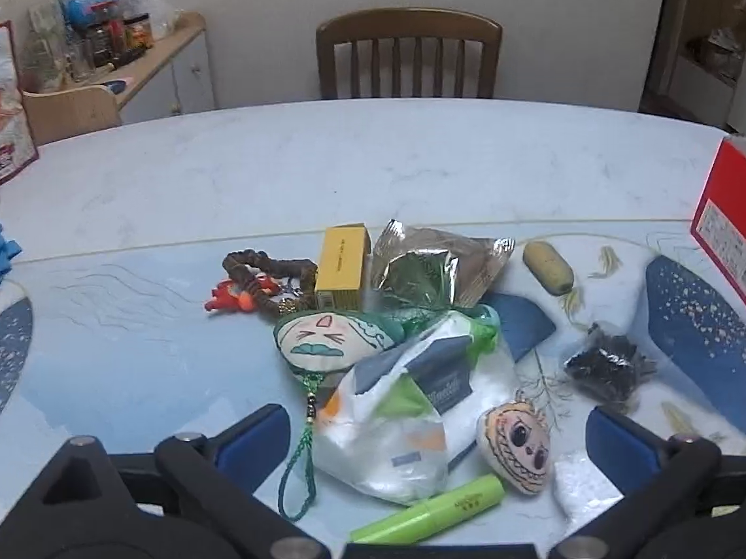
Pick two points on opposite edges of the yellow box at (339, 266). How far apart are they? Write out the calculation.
Real size ~ 3.5 cm
Endpoints: (317, 264), (366, 269)
Apparent size = sqrt((366 - 317)**2 + (269 - 264)**2) = 49 px
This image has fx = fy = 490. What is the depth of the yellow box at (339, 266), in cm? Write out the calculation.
Depth = focal length * real size / apparent size = 490 * 3.5 / 49 = 35.0 cm
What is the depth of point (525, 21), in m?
1.183
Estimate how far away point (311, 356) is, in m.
0.259
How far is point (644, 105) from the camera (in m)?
2.845
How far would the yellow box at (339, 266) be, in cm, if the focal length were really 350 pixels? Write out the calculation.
Depth = focal length * real size / apparent size = 350 * 3.5 / 49 = 25.0 cm
